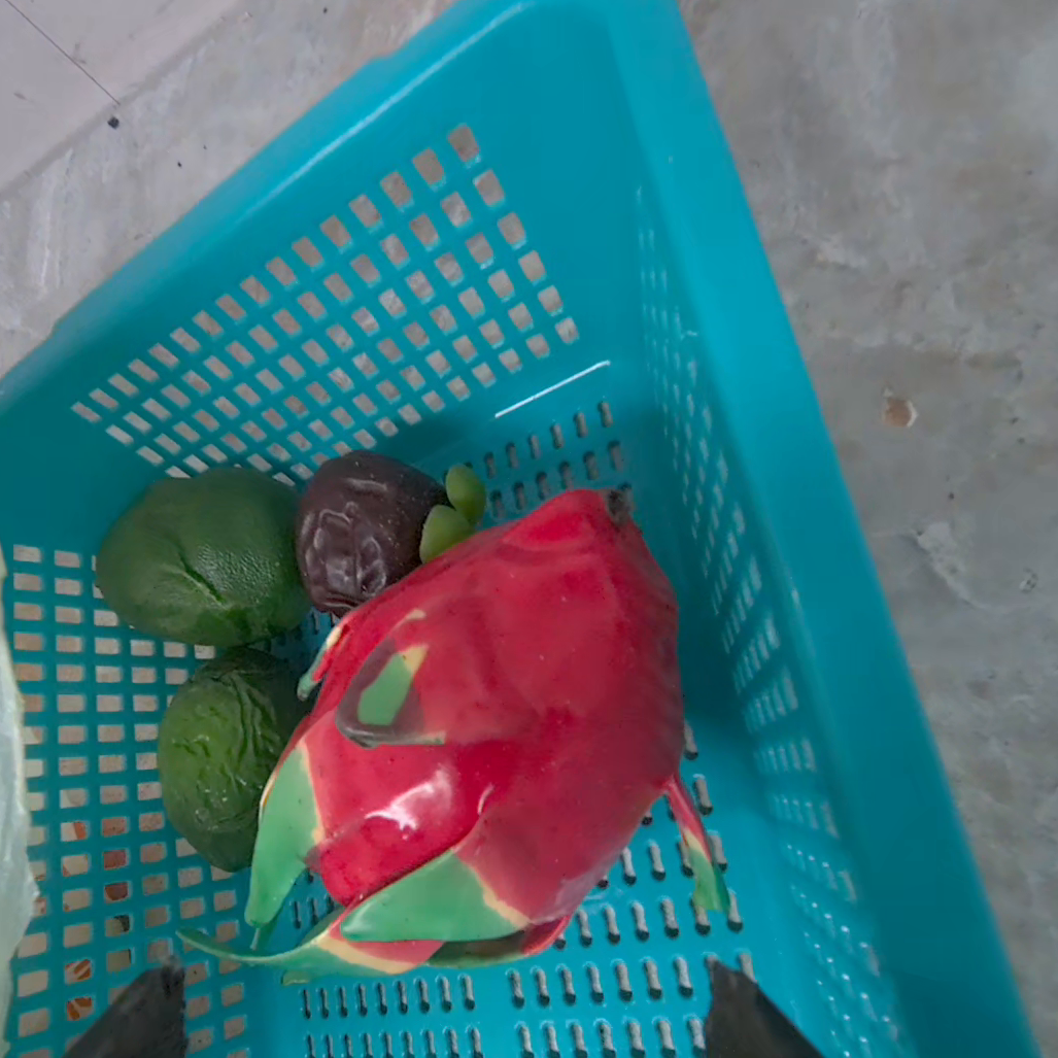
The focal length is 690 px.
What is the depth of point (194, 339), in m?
0.225
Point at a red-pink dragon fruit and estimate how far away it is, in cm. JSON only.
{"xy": [492, 720], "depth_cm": 13.6}
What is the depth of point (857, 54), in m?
0.212
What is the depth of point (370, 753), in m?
0.152
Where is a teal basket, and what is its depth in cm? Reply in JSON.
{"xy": [448, 272], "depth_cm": 21.4}
